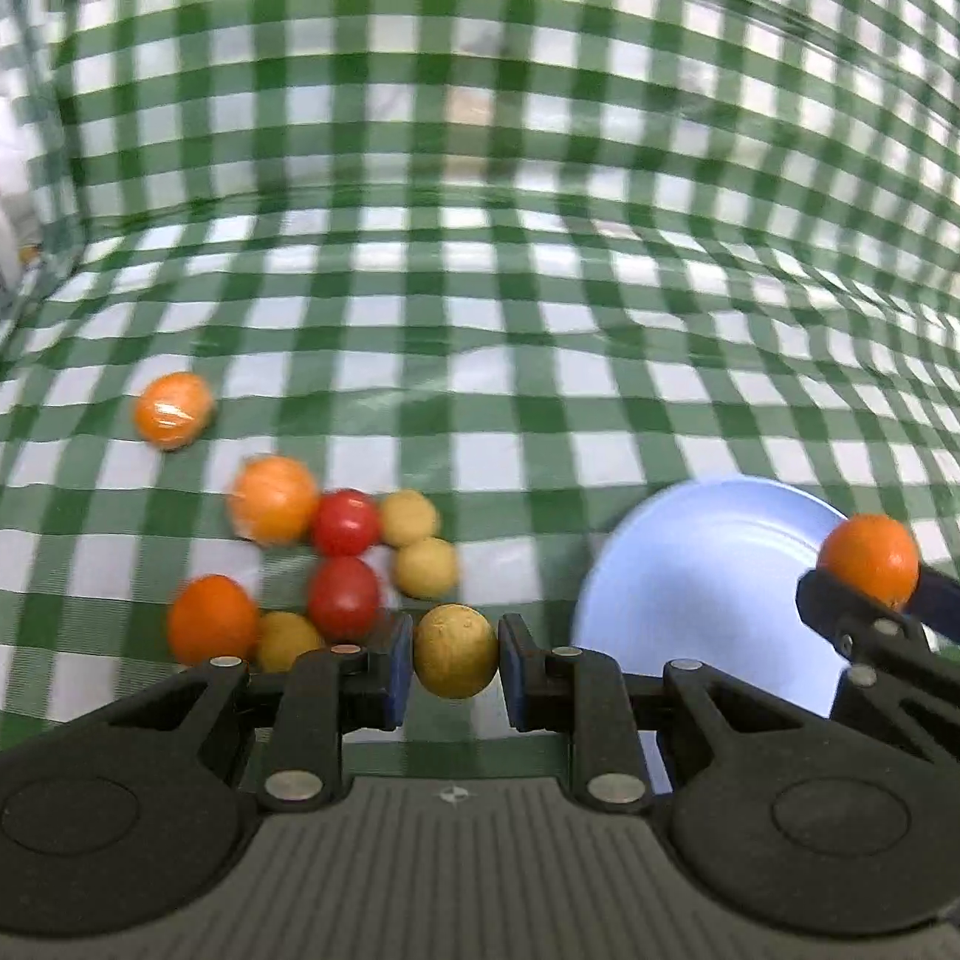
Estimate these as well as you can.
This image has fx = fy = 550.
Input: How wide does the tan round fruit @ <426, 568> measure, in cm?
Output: 2.5
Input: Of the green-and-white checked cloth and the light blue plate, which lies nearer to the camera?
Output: light blue plate
